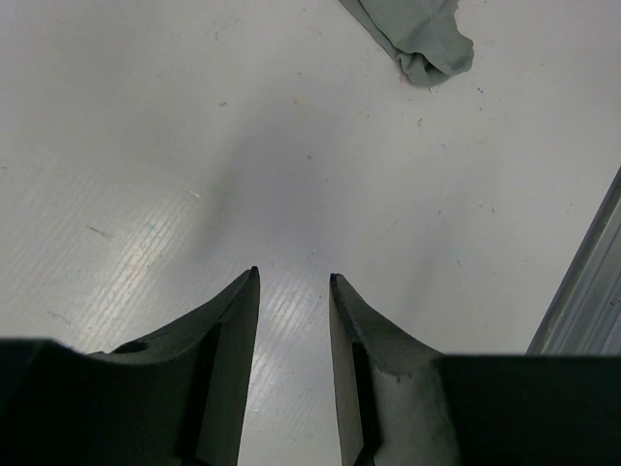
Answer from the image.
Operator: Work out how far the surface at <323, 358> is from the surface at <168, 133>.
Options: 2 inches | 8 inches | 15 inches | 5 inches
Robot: 8 inches
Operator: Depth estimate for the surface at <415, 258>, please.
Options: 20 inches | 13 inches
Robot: 13 inches
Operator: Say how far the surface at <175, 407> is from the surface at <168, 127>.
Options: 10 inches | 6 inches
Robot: 10 inches
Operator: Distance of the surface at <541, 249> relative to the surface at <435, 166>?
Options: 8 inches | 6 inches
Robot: 6 inches
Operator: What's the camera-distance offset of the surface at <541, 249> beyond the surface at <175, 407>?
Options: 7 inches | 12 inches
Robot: 12 inches
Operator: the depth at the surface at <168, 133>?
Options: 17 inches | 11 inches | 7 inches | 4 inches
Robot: 11 inches
